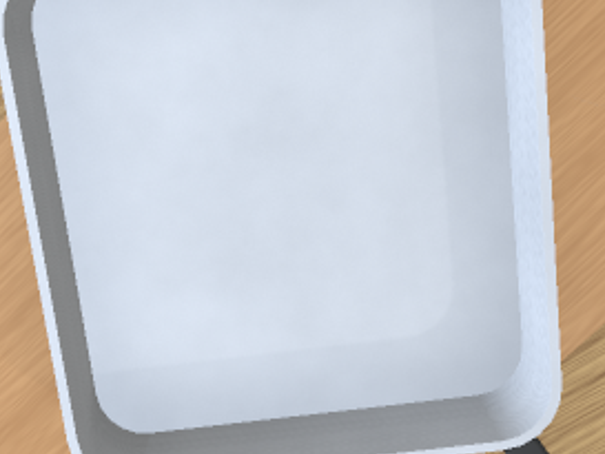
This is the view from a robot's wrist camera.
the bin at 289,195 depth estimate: 44.2 centimeters.
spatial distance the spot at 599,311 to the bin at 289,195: 15.4 centimeters.
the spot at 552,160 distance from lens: 44.6 centimeters.
